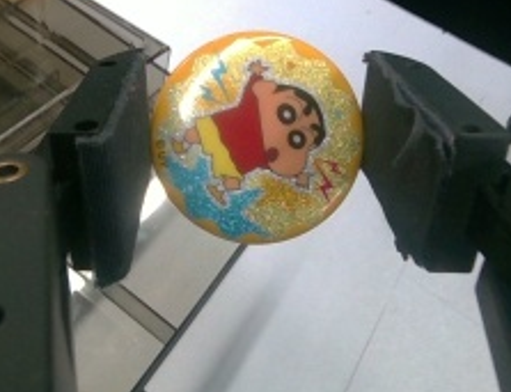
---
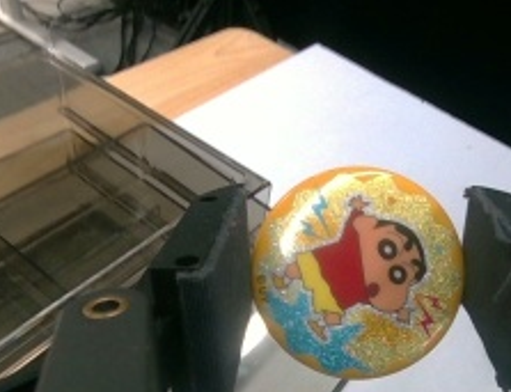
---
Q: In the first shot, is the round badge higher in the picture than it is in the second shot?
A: yes
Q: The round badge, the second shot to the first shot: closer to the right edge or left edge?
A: left edge
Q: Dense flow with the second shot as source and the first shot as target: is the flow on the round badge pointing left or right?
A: left
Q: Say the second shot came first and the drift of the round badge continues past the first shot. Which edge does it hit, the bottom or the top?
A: the top
